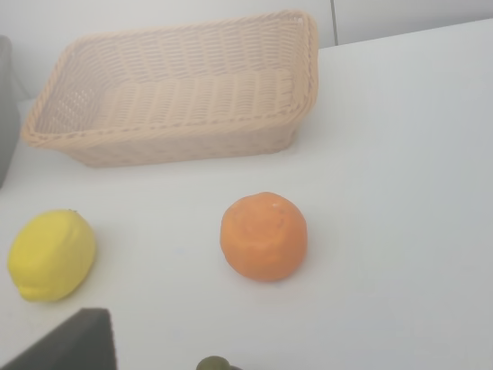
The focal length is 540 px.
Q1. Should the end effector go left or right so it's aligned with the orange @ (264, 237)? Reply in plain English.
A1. Going by the photo, left.

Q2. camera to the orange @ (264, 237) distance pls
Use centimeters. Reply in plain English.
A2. Depth: 41.6 cm.

